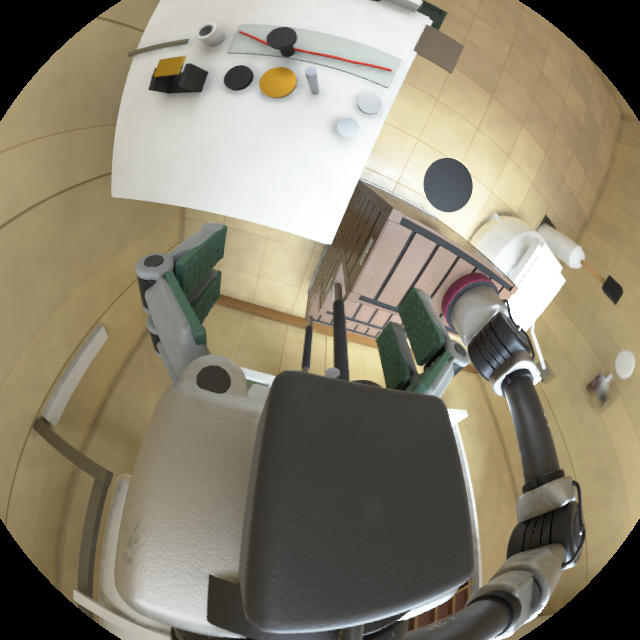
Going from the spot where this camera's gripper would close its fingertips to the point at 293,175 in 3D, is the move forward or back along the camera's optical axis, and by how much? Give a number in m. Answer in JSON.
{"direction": "forward", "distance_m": 0.240}

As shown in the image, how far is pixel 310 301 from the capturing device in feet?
4.03

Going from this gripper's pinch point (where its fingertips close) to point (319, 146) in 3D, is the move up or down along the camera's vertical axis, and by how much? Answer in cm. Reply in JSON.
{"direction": "up", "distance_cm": 30.4}

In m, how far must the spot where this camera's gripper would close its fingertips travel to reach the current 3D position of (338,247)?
0.79

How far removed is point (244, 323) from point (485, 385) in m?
2.44

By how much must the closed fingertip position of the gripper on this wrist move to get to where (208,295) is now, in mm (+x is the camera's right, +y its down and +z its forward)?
(-58, 4, -19)

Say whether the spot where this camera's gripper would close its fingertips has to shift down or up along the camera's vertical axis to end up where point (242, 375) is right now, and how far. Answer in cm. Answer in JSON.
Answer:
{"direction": "down", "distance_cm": 3.1}

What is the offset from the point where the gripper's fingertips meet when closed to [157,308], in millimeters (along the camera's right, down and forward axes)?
(-49, 14, -74)

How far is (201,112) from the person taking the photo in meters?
0.27

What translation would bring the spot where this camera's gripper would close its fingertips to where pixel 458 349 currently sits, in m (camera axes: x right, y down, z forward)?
(0.071, 0.032, -0.041)

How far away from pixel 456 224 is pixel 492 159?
534mm

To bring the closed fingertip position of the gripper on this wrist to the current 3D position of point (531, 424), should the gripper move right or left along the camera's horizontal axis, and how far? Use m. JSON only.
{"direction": "right", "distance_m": 0.353}

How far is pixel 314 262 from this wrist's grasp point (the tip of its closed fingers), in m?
1.35

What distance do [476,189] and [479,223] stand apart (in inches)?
9.43

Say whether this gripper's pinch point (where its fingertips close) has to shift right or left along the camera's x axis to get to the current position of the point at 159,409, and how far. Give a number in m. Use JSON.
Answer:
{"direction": "left", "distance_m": 0.029}

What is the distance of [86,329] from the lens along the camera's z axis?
0.60 meters

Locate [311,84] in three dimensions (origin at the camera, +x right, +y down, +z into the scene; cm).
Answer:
(-1.3, -36.1, 21.3)

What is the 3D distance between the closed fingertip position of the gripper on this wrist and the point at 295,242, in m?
1.31

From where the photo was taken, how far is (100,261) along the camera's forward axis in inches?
24.11

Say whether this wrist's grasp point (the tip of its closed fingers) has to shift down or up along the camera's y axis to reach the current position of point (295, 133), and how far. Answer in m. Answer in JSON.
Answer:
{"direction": "up", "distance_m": 0.326}
